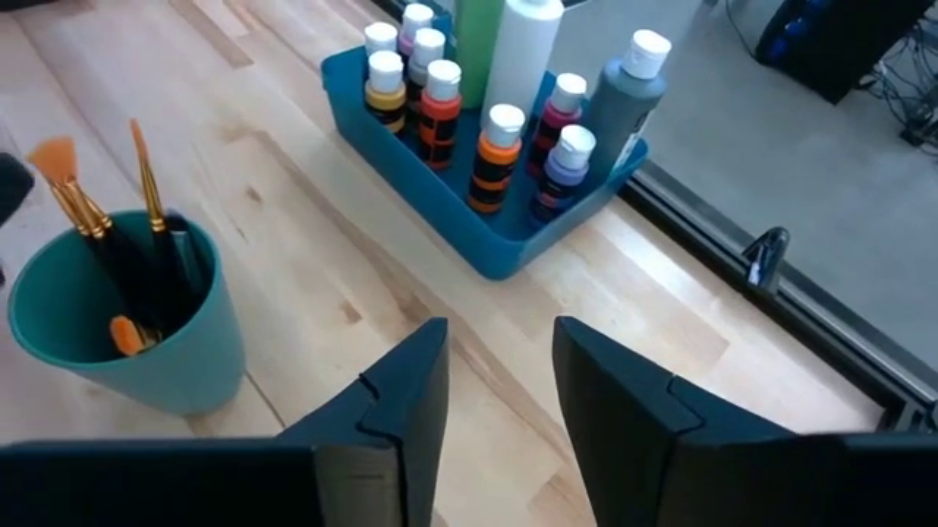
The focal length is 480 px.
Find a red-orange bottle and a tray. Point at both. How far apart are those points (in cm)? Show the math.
Red-orange bottle: pixel (441, 100), depth ≈ 39.1 cm
Tray: pixel (496, 240), depth ≈ 34.2 cm
Offset across the image ≈ 12.4 cm
Depth offset = 39.1 - 34.2 = 4.9 cm
Total distance = sqrt(offset across the image^2 + depth offset^2) = sqrt(12.4^2 + 4.9^2) = 13.3 cm
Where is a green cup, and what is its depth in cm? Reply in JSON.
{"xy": [181, 378], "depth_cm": 24.1}
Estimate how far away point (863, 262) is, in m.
1.683
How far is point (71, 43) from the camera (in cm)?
48.7
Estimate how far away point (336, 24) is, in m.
0.570
